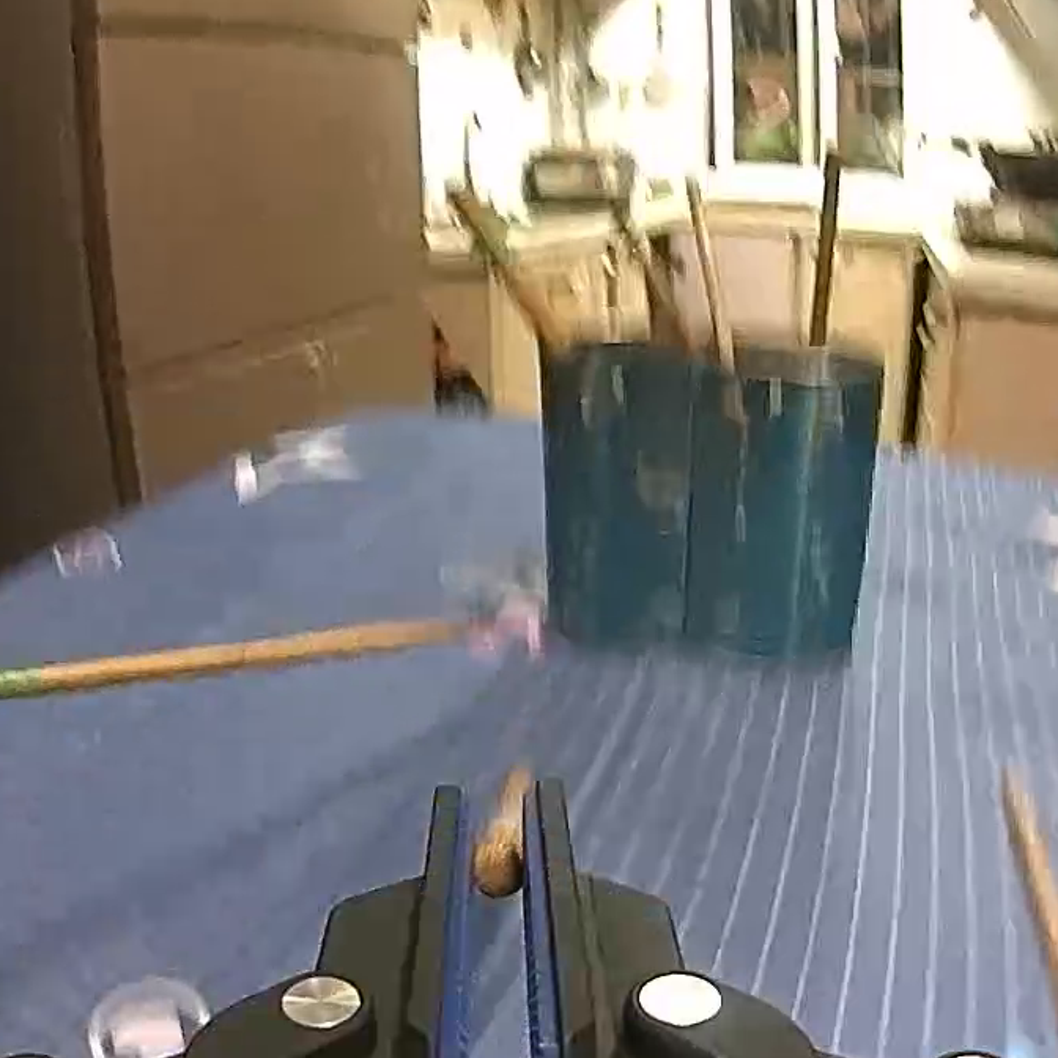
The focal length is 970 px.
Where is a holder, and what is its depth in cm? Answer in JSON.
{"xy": [709, 509], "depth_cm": 39.9}
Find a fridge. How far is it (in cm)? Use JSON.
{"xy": [244, 84], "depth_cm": 91.5}
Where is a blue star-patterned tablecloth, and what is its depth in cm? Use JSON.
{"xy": [811, 902], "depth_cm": 28.0}
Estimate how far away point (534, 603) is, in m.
0.491
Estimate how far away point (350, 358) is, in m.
1.171
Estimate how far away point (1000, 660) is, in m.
0.413
